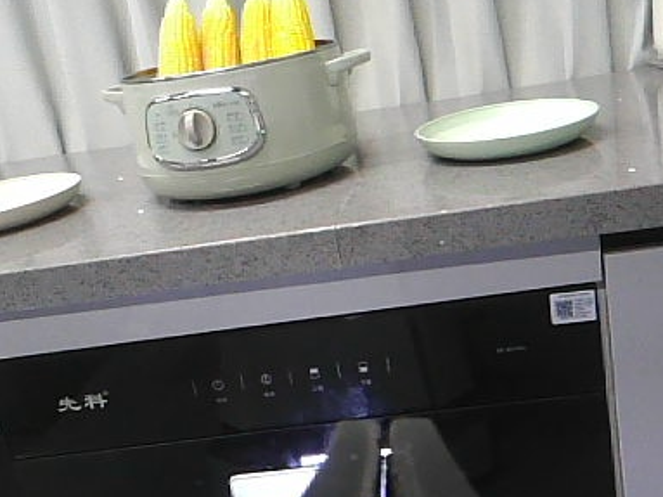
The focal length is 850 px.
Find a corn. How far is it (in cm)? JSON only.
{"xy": [291, 28], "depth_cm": 95.6}
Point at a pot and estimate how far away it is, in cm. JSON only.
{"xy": [257, 127], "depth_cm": 83.8}
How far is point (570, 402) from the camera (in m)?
0.807
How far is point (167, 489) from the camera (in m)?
0.866
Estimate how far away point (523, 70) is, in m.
1.325
